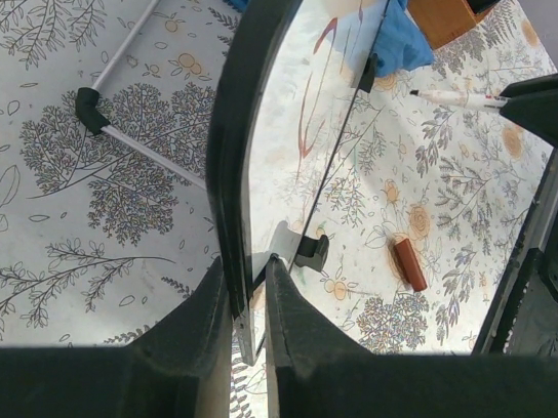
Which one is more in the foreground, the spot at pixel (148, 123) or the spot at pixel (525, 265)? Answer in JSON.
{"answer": "spot at pixel (148, 123)"}
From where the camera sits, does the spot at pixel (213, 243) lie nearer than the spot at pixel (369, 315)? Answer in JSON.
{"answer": true}
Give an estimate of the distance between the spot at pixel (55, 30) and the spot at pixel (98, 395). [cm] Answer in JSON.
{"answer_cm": 25.3}
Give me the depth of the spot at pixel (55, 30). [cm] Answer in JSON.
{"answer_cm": 23.1}
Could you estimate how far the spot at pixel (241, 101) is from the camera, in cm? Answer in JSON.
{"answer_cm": 7.7}
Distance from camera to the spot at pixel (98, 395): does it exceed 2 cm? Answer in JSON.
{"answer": true}
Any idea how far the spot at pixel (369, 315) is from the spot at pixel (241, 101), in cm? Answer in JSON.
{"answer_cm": 27.1}
